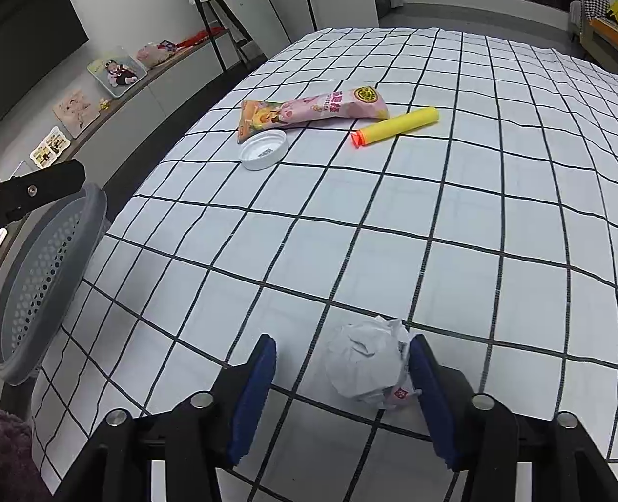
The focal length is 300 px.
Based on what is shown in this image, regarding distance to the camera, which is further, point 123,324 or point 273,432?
point 123,324

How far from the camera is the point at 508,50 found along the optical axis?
0.938 ft

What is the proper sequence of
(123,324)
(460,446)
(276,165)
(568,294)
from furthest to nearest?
(276,165) → (123,324) → (568,294) → (460,446)

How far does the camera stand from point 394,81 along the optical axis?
0.261m

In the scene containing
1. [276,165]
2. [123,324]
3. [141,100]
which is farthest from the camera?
[141,100]

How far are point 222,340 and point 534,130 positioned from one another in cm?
26.8

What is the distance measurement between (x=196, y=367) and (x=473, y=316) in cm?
13.9

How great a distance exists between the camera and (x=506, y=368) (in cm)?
9.9

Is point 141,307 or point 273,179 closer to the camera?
point 141,307

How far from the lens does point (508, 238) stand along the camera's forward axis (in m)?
0.133

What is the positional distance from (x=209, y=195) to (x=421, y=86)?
218 mm

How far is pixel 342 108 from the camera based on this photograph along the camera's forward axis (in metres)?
0.216

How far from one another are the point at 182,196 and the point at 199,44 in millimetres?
1333

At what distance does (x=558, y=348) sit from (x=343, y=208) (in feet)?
0.454

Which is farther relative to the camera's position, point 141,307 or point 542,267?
point 141,307

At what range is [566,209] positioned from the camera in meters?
0.130

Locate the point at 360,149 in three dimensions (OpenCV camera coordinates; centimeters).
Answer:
(3.6, -7.4, 20.5)

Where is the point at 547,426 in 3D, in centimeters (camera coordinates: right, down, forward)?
(6.4, 4.7, 5.2)

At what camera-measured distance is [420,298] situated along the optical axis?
13.0cm

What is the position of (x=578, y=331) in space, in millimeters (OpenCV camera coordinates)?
(125, 35, 94)

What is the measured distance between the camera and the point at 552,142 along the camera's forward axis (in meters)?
0.164

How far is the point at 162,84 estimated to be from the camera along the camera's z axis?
0.997 meters

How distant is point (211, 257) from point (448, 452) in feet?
0.537
